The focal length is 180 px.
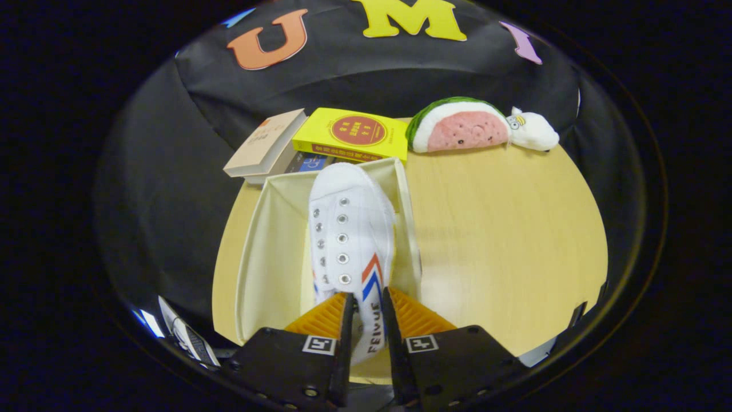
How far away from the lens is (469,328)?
0.204 feet

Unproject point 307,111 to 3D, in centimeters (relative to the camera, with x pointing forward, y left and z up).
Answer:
(56.5, 24.0, 42.8)

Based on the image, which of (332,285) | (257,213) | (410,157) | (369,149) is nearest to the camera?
(332,285)

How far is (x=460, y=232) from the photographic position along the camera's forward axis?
12.26 inches

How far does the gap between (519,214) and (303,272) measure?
464 mm

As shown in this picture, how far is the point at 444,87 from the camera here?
0.459 m

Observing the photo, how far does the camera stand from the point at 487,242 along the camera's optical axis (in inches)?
11.35

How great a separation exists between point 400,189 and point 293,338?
185 mm

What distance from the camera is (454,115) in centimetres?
33.0

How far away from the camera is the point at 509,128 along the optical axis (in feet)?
1.119

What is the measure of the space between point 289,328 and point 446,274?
0.266 meters

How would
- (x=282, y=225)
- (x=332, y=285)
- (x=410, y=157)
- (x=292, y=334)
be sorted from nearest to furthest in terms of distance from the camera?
(x=292, y=334) → (x=332, y=285) → (x=282, y=225) → (x=410, y=157)

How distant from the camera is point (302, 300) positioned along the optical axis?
10.96 inches

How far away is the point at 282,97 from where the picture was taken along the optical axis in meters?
0.491

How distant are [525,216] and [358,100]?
2.123 ft

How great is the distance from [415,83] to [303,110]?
385mm

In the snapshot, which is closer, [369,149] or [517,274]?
[517,274]

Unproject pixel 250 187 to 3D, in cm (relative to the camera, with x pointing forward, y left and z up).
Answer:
(49.9, 38.9, 8.4)

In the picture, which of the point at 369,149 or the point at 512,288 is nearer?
the point at 512,288

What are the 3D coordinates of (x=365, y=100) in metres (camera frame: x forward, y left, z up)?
(0.538, 0.022, 0.445)

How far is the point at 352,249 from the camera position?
0.456 feet

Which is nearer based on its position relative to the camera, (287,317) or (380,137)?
(287,317)

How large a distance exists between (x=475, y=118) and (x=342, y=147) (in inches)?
12.70
